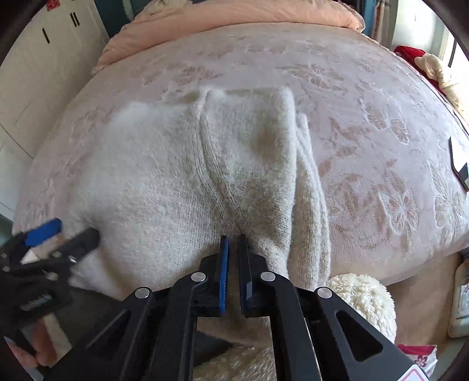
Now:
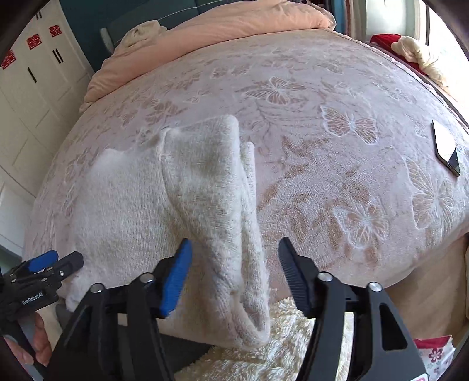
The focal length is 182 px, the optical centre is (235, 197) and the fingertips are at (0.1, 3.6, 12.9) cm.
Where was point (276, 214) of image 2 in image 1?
[331, 189]
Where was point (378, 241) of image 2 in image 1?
[410, 229]
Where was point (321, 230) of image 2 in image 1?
[370, 210]
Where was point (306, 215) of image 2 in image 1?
[358, 194]
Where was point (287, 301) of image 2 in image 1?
[338, 279]
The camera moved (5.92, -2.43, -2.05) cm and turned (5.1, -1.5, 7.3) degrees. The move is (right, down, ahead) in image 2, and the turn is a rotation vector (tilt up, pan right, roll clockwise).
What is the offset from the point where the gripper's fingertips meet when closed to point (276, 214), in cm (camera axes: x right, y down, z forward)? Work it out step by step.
Same point in image 1: (331, 189)
Lens distortion: too large to triangulate
Depth ≈ 18.7 cm
Right of the camera = (x − centre x) × depth ÷ focal length = (276 − 235) × 18.7 ÷ 182 = 4.2 cm
Down from the camera = (y − centre y) × depth ÷ focal length = (214 − 197) × 18.7 ÷ 182 = 1.7 cm
From the fingertips = (right, down, depth) − fingertips = (4.2, 1.7, 18.7) − (0.1, 3.6, 12.9) = (4.1, -1.9, 5.8) cm
Would the fingertips close on that exact spot? no
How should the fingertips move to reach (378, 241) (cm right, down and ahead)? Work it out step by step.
Same point in image 1: (410, 229)
Lens distortion: too large to triangulate
Depth ≈ 14.6 cm
Right of the camera ≈ 15.4 cm
Down from the camera ≈ 4.7 cm
From the fingertips = (right, down, depth) − fingertips = (15.4, 4.7, 14.6) − (0.1, 3.6, 12.9) = (15.3, 1.1, 1.7) cm
Would the fingertips close on that exact spot? no
